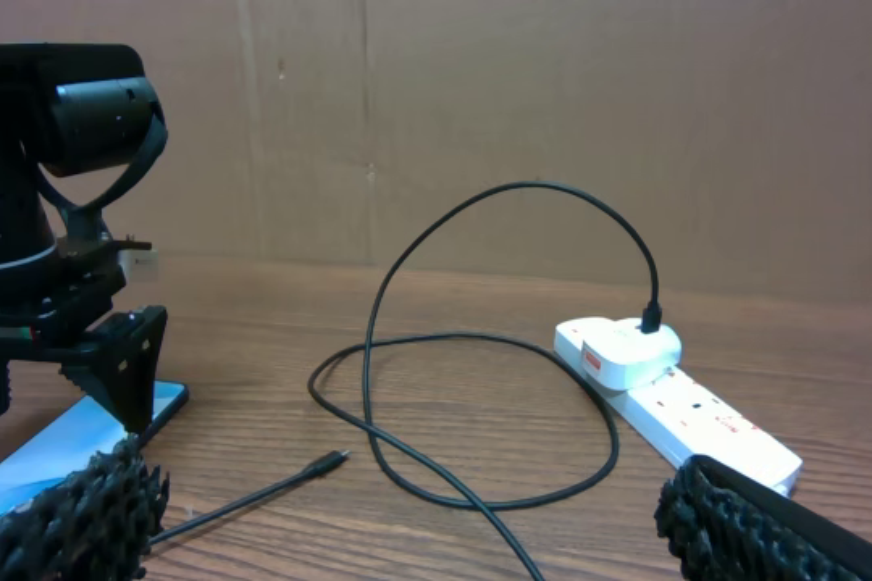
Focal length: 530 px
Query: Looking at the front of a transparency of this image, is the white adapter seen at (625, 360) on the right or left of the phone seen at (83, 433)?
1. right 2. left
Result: 1.
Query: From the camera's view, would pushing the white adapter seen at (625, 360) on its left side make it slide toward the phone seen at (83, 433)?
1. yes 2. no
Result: 2.
